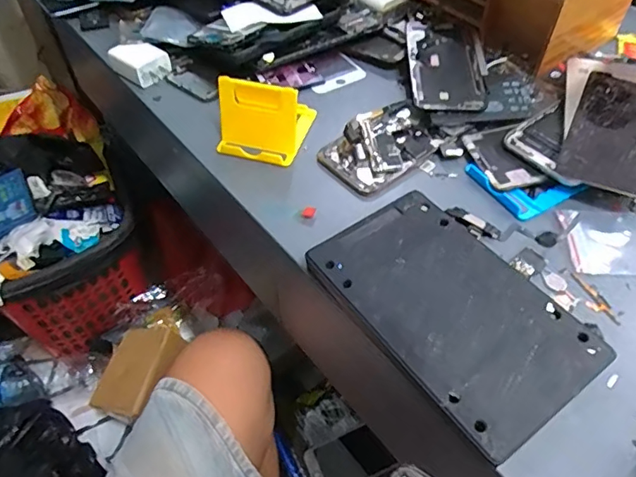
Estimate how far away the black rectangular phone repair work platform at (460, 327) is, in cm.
33.5
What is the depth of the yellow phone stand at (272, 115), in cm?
44.4
